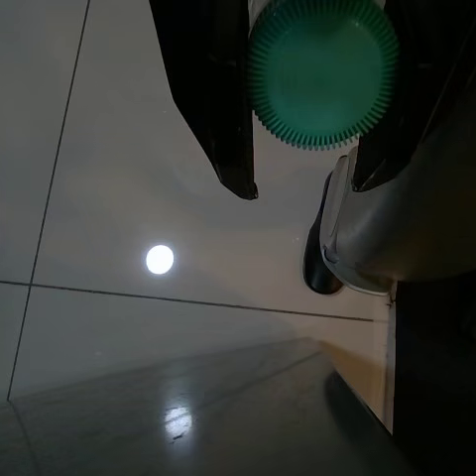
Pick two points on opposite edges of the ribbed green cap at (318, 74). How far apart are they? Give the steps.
Physical size ≈ 2.8 cm
Edges: (249, 74), (395, 74)
Apparent size = 395 − 249 = 146 px
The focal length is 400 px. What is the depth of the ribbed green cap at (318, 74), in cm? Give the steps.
Depth = focal length × physical size ÷ apparent size = 400 × 2.8 ÷ 146 = 7.7 cm
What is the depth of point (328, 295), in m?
0.63
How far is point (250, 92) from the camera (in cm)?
7.9
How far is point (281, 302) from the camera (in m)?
0.63
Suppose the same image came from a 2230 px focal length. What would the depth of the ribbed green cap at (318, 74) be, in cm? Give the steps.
Depth = focal length × physical size ÷ apparent size = 2230 × 2.8 ÷ 146 = 42.8 cm
